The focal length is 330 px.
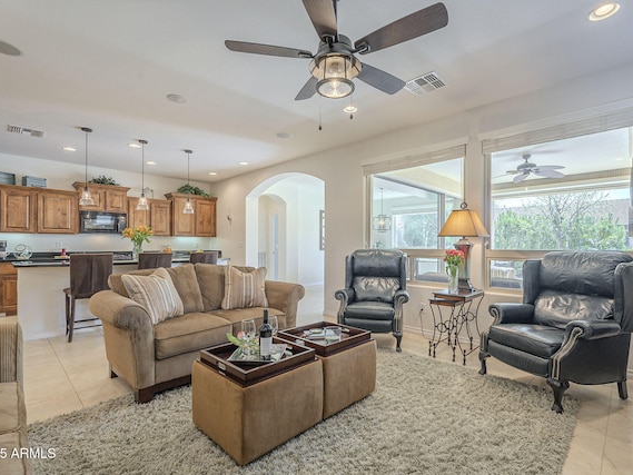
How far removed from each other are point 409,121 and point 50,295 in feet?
16.5

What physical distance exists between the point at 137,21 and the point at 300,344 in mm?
2565

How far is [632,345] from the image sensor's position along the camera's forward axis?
110 inches

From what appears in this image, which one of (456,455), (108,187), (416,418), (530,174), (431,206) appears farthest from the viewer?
(108,187)

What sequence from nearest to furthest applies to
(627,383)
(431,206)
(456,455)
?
(456,455), (627,383), (431,206)

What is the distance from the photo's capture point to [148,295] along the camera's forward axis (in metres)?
2.84

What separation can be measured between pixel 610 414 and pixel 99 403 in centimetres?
365

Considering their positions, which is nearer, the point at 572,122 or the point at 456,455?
the point at 456,455

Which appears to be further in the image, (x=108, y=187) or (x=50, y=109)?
(x=108, y=187)

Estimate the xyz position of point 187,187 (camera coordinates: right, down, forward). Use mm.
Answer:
(-2944, -1151, 7703)

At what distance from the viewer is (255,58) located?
282 centimetres

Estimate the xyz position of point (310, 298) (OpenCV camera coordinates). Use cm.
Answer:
(-11, 132, 712)

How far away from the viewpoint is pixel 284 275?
355 inches

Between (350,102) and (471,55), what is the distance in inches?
52.1

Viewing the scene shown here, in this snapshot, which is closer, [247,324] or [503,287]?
[247,324]

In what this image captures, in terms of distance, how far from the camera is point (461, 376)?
282 centimetres

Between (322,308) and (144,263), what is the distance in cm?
296

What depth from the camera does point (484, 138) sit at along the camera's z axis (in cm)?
369

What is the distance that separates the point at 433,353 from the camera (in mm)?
3424

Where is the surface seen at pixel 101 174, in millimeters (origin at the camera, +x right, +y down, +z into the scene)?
(-4429, -1315, 7035)

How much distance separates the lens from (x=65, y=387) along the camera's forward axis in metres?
2.78

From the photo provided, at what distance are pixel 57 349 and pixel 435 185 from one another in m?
4.89

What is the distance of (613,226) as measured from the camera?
9.81 ft
